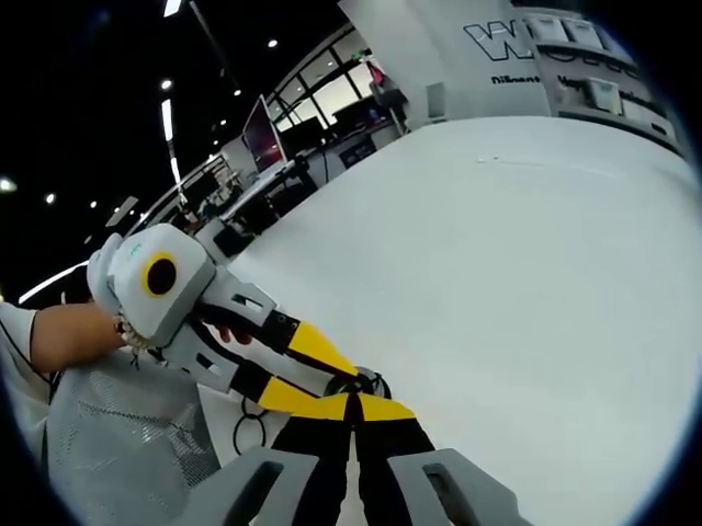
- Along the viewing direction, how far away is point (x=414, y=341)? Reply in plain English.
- 16.4 cm from the camera.
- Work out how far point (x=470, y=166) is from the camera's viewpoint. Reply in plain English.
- Maybe 34.9 cm.
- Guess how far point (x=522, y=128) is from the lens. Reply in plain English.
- Roughly 41.9 cm.
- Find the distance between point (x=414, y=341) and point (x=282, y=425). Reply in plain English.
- It comes to 12.5 cm.
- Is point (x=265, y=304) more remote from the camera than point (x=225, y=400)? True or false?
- False
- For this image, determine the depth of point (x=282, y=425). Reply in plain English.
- Maybe 15.4 cm.
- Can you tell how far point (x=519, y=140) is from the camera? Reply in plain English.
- Close to 35.9 cm.
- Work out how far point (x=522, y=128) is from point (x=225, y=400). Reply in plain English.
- About 86.7 cm, straight-line.
